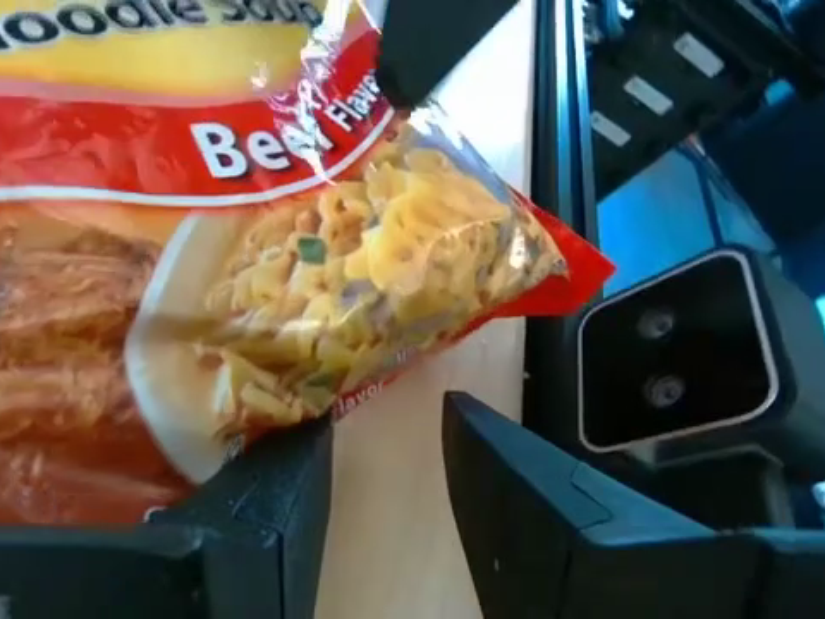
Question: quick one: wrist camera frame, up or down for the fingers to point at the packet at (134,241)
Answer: up

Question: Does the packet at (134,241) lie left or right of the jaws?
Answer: left

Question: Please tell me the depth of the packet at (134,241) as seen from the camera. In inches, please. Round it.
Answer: 3

